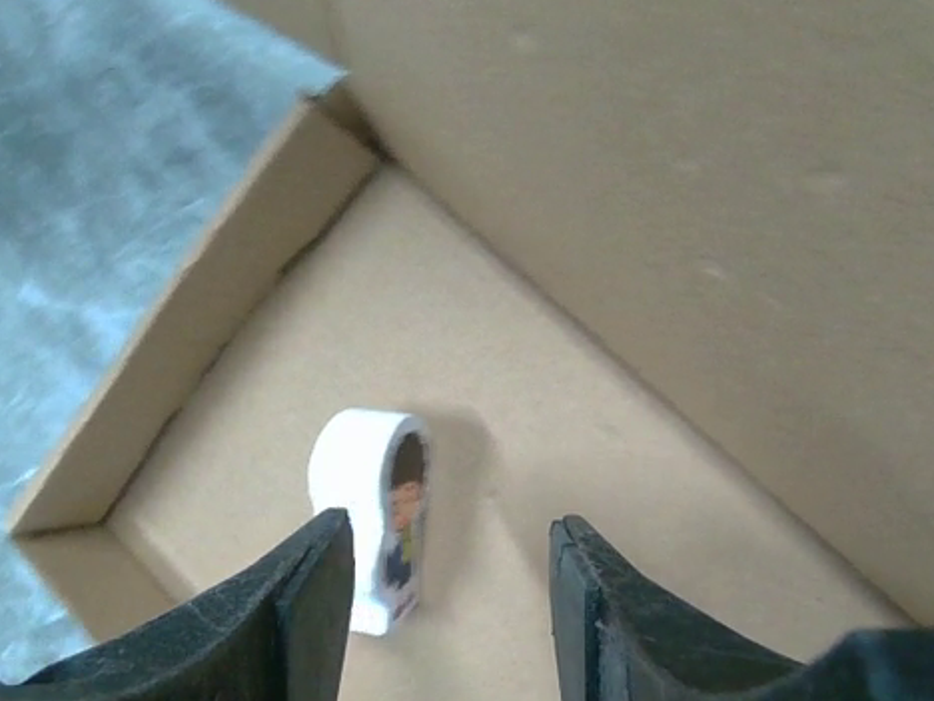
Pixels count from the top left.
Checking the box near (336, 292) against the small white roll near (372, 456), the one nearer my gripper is the small white roll.
